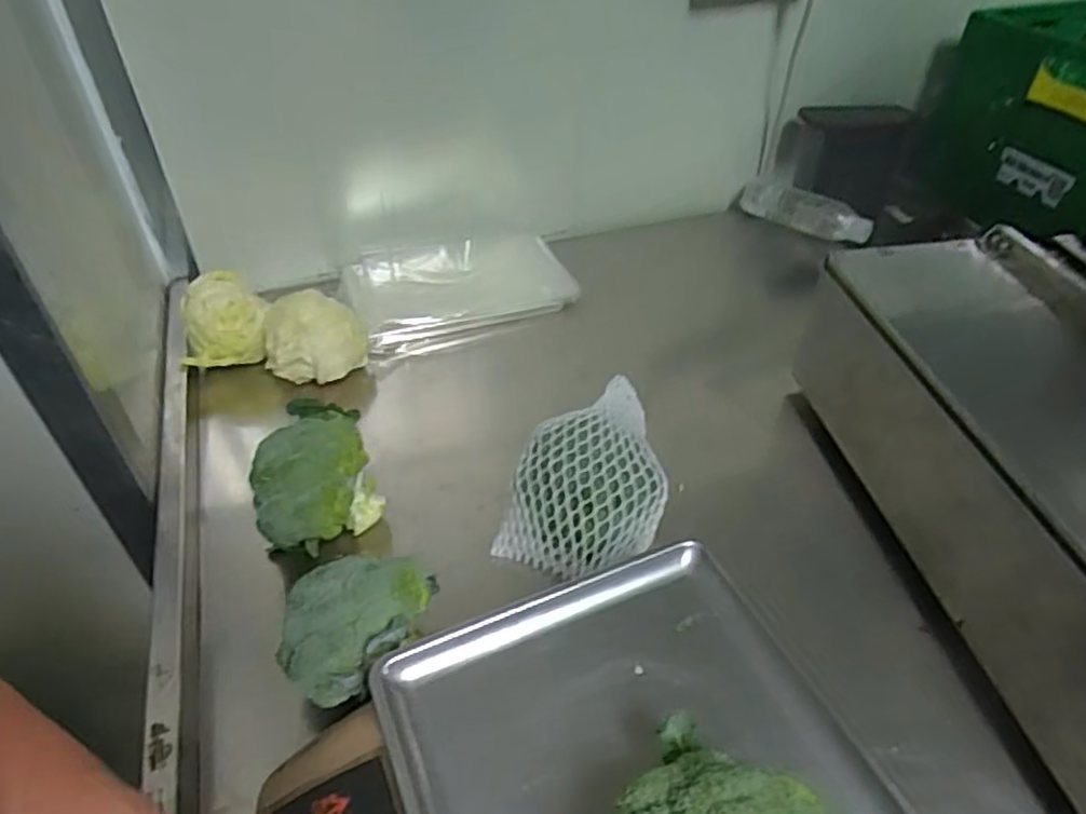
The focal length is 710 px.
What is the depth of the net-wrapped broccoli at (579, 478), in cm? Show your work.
Edge pixels: (616, 375), (616, 563)
Real size ≈ 16.8 cm
Apparent size = 563 - 375 = 188 px
Distance from the camera = focal length · real size / apparent size = 710 · 16.8 / 188 = 63.4 cm
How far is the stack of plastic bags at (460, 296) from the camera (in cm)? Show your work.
Edge pixels: (358, 316), (555, 257)
Real size ≈ 28.4 cm
Apparent size = √((555 - 358)² + (316 - 257)²) = 206 px
Distance from the camera = focal length · real size / apparent size = 710 · 28.4 / 206 = 97.9 cm
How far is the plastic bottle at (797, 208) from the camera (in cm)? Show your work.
Edge pixels: (741, 190), (872, 233)
Real size ≈ 22.6 cm
Apparent size = √((872 - 741)² + (233 - 190)²) = 138 px
Distance from the camera = focal length · real size / apparent size = 710 · 22.6 / 138 = 116.3 cm
